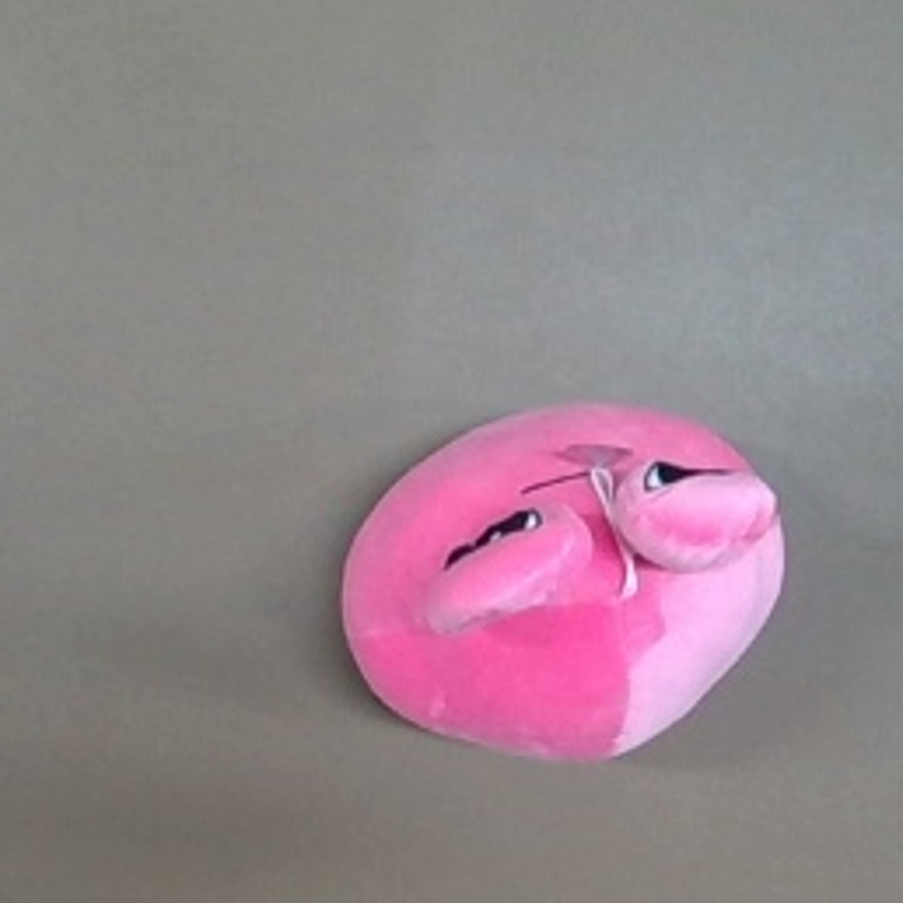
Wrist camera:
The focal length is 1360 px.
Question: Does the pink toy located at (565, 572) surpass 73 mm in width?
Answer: Yep.

